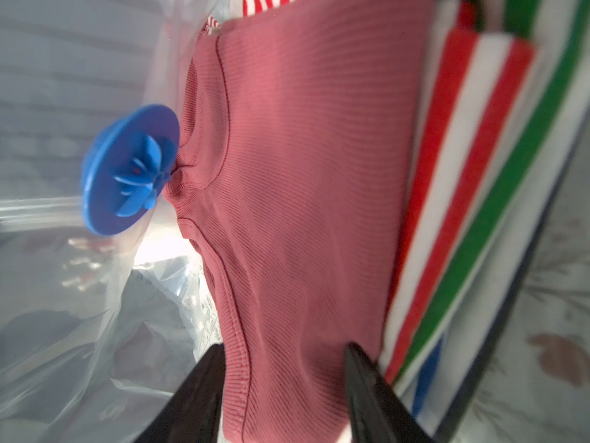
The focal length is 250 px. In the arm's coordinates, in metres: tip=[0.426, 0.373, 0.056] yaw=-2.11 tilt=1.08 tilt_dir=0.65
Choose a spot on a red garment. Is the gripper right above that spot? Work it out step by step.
Red garment: at (284, 191)
Where the gripper would land: (318, 347)
Gap right in the picture ≈ -0.021 m
Gap up in the picture ≈ 0.060 m
Picture right, in the arm's axes = (cos(yaw), sin(yaw)) = (cos(-2.11), sin(-2.11)) = (-0.513, -0.858)
Picture up, in the arm's axes = (-sin(yaw), cos(yaw)) = (0.858, -0.513)
Move = gap right × picture right + gap up × picture up = -0.021 × (-0.513, -0.858) + 0.060 × (0.858, -0.513) = (0.062, -0.013) m
Target = tip + move = (0.426, 0.373) + (0.062, -0.013) = (0.488, 0.360) m
Length of the move = √(0.062² + (-0.013)²) = 0.063 m
Lined up (within 0.02 m)? 0.063 ≥ 0.02, so no
